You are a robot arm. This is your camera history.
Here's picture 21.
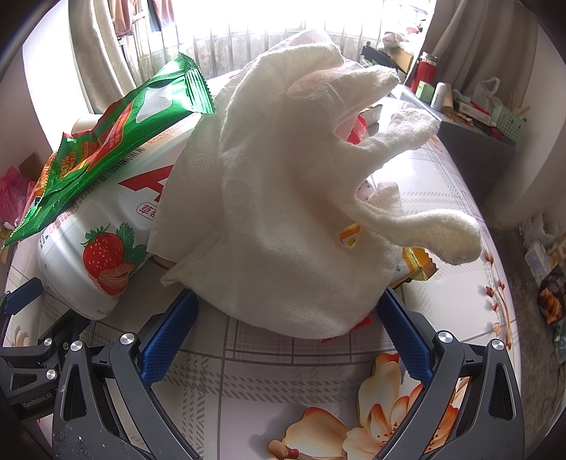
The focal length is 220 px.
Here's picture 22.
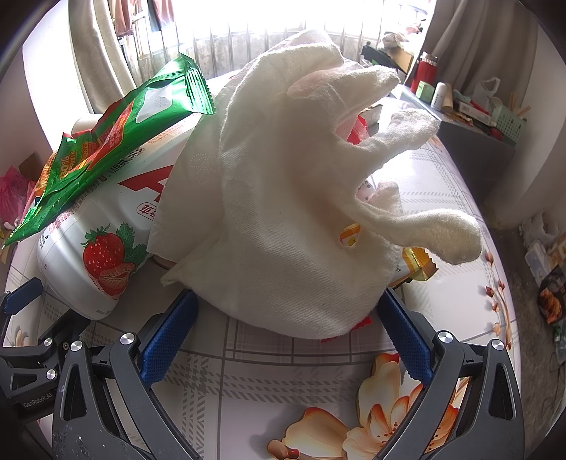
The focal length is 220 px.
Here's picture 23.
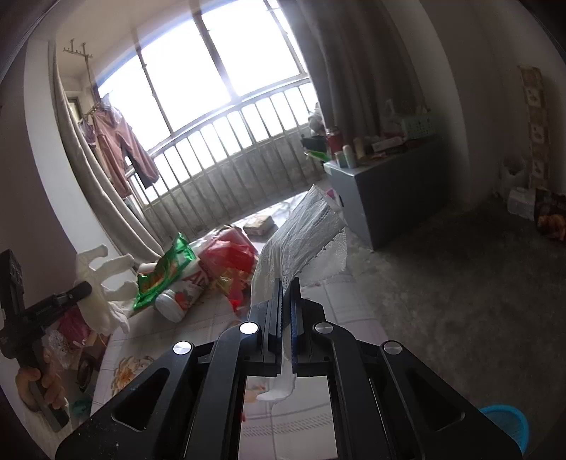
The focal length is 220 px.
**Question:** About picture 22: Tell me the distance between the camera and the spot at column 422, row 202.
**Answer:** around 142 mm

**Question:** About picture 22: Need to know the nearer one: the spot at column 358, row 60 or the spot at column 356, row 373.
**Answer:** the spot at column 356, row 373

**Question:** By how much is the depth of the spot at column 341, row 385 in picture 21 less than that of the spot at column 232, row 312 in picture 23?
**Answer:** 240 mm

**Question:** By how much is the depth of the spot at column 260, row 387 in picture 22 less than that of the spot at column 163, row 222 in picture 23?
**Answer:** 2052 mm

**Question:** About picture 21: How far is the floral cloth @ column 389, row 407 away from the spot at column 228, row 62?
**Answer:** around 2020 mm

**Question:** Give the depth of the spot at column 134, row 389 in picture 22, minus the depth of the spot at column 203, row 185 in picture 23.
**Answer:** -2010 mm

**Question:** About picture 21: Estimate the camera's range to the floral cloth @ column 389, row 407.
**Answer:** around 69 mm

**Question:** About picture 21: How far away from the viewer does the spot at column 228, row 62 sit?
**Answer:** around 1326 mm

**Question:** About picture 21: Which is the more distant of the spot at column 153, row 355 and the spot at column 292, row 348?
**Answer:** the spot at column 292, row 348

